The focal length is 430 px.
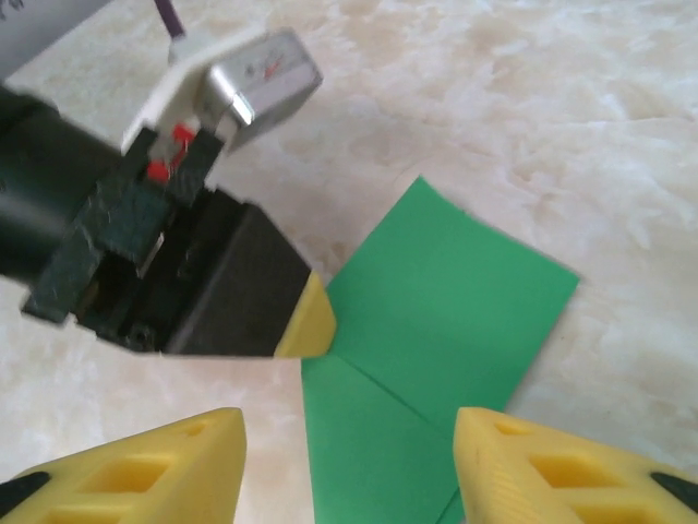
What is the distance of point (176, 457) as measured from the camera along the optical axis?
0.225ft

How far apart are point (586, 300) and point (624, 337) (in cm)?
2.3

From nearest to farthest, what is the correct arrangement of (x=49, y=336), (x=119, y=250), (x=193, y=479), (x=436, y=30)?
(x=193, y=479) < (x=119, y=250) < (x=49, y=336) < (x=436, y=30)

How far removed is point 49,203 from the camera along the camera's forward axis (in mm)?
114

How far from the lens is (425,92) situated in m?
0.305

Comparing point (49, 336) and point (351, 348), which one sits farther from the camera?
point (49, 336)

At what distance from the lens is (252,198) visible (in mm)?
288

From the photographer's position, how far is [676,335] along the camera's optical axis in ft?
0.615

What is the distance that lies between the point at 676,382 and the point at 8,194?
24.6 centimetres

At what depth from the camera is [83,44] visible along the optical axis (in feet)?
1.557

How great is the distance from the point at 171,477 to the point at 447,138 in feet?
0.851

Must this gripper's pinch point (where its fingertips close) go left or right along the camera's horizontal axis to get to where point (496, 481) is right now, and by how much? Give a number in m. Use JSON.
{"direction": "right", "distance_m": 0.023}

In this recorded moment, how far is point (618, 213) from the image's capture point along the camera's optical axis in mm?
224

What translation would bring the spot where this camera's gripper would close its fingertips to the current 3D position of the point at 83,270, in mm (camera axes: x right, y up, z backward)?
(-68, 34, -14)

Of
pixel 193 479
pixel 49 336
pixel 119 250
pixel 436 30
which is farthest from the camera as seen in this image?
pixel 436 30

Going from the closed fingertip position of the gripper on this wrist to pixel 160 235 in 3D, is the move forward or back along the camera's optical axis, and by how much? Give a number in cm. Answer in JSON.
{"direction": "forward", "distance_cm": 2.3}

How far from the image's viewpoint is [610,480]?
63 mm

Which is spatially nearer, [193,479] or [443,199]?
[193,479]

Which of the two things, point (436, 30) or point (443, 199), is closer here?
point (443, 199)

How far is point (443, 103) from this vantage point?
296 millimetres

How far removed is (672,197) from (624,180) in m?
0.024

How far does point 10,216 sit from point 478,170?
227 mm

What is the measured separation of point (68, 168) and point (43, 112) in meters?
0.023

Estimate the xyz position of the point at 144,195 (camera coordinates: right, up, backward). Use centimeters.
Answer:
(-5.5, 1.9, -11.5)

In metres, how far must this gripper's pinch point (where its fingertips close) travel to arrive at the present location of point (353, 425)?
0.102

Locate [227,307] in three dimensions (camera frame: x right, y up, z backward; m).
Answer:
(-0.040, -0.013, -0.141)

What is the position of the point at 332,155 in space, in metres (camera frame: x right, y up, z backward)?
(-0.012, 0.076, -0.293)
